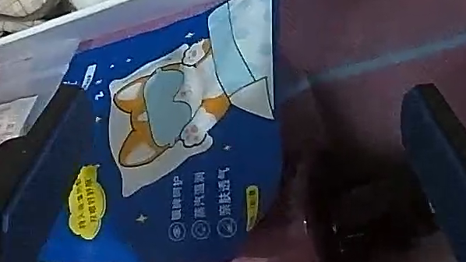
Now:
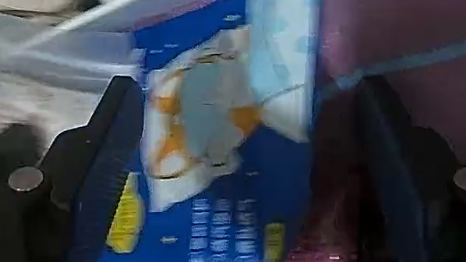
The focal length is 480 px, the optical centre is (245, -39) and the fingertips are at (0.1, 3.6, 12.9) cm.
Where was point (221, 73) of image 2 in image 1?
[187, 77]
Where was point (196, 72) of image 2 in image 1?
[160, 78]
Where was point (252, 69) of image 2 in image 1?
[220, 68]
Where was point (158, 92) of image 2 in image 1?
[118, 97]
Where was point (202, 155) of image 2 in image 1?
[173, 141]
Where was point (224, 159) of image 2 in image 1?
[199, 140]
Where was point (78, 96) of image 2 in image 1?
[28, 99]
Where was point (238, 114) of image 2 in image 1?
[210, 103]
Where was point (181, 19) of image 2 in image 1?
[132, 40]
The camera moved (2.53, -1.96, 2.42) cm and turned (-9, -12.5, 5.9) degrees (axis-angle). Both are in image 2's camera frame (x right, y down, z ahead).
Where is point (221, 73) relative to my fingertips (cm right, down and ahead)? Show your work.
In image 1: (187, 77)
Lens distortion: small
With the camera's turn undone = (187, 77) rotated by (9, 12.5, -5.9) degrees = (300, -1)
Parallax in x = 300 - 221 = 79 px
Pixels from centre = 300 - 245 = 55 px
Depth = (focal length · move right - pixels from centre · move ahead) / parallax = (480 · 2.53 - 55 · 2.42) / 79 = (1214.4 - 133.1) / 79 = 1081.3 / 79 = 13.7 cm
Right of the camera = (x - centre x) · depth / focal length = (221 - 245) · 13.7 / 480 = -0.7 cm
Down from the camera = (y - centre y) · depth / focal length = (73 - (-39)) · 13.7 / 480 = 3.2 cm
From the fingertips = (right, down, depth) - fingertips = (-0.7, 3.2, 13.7) - (0.1, 3.6, 12.9) = (-0.8, -0.4, 0.8) cm
Between the fingers? maybe
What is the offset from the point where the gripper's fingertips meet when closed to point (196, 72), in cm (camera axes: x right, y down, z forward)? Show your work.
In image 1: (160, 78)
Lens distortion: small
With the camera's turn undone = (160, 78) rotated by (9, 12.5, -5.9) degrees = (275, 2)
Parallax in x = 275 - 196 = 79 px
Pixels from centre = 275 - 245 = 30 px
Depth = (focal length · move right - pixels from centre · move ahead) / parallax = (480 · 2.53 - 30 · 2.42) / 79 = (1214.4 - 72.6) / 79 = 1141.8 / 79 = 14.5 cm
Right of the camera = (x - centre x) · depth / focal length = (196 - 245) · 14.5 / 480 = -1.5 cm
Down from the camera = (y - centre y) · depth / focal length = (72 - (-39)) · 14.5 / 480 = 3.4 cm
From the fingertips = (right, down, depth) - fingertips = (-1.5, 3.4, 14.5) - (0.1, 3.6, 12.9) = (-1.6, -0.2, 1.6) cm
Between the fingers? maybe
